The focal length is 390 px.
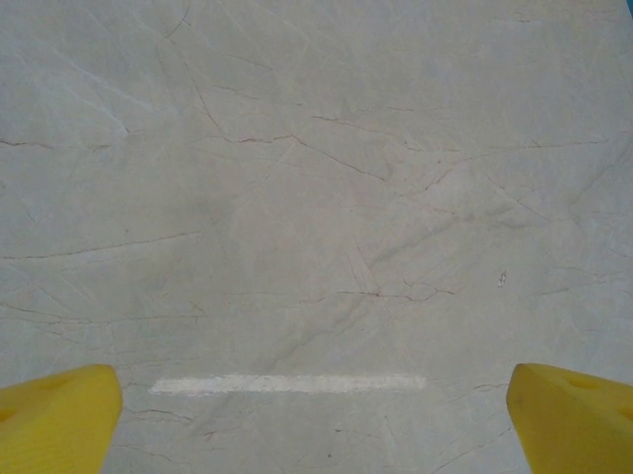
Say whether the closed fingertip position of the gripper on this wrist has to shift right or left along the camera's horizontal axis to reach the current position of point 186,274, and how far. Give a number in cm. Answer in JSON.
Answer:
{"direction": "left", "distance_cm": 6.5}

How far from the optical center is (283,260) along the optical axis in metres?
0.213

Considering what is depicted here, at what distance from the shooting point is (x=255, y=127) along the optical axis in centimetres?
20.5

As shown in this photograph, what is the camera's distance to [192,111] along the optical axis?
0.196 metres

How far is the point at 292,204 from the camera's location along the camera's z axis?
0.213 metres

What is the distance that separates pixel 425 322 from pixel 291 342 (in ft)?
0.278

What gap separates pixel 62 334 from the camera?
0.185 metres

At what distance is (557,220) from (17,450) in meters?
0.297

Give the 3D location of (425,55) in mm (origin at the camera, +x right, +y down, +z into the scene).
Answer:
(68, -109, 230)

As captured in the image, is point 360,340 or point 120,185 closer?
point 120,185

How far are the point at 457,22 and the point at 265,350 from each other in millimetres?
225

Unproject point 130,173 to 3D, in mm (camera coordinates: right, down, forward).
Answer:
(-89, -32, 190)

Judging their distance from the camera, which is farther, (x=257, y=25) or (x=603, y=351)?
(x=603, y=351)

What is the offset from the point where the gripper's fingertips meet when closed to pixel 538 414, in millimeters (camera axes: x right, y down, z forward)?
(48, 2, -11)

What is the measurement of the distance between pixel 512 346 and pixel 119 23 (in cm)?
29.6

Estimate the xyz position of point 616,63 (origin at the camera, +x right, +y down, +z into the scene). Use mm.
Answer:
(214, -122, 269)

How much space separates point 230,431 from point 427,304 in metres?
0.135

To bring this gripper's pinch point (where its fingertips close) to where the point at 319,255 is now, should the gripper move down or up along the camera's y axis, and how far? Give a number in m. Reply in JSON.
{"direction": "up", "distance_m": 0.026}

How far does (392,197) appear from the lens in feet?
0.748

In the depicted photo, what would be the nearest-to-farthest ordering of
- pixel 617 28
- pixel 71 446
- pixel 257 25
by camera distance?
1. pixel 71 446
2. pixel 257 25
3. pixel 617 28

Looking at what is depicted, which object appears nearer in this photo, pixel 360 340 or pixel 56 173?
pixel 56 173

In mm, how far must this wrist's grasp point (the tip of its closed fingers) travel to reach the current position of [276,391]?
134

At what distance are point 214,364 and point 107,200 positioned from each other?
0.099m

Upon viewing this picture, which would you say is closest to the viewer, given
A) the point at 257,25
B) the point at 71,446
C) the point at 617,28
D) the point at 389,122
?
the point at 71,446

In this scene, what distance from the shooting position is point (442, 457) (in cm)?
24.7

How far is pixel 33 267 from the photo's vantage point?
0.592ft

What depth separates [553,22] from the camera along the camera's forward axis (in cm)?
25.3
